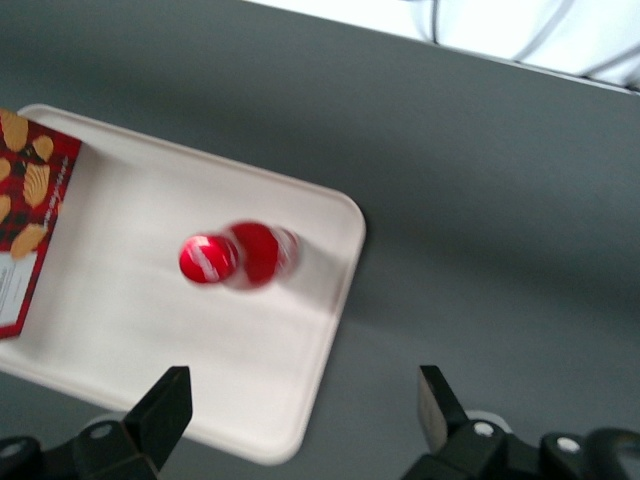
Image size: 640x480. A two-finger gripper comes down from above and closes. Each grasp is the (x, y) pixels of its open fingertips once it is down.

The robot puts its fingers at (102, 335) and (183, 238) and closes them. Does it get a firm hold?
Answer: No

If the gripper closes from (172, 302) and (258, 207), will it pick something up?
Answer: Yes

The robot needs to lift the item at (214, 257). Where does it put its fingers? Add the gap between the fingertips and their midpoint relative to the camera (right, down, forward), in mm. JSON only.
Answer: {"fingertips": [[235, 217], [235, 305]], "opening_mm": 53, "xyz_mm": [-54, 12, 233]}

